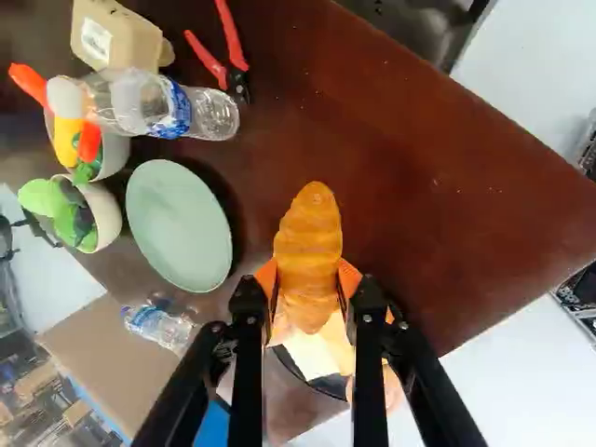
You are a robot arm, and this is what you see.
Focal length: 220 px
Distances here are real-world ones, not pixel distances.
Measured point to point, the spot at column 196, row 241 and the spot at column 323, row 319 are 12.8in apart.
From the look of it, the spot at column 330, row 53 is 9.7in from the camera.
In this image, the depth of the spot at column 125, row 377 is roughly 23.5in.
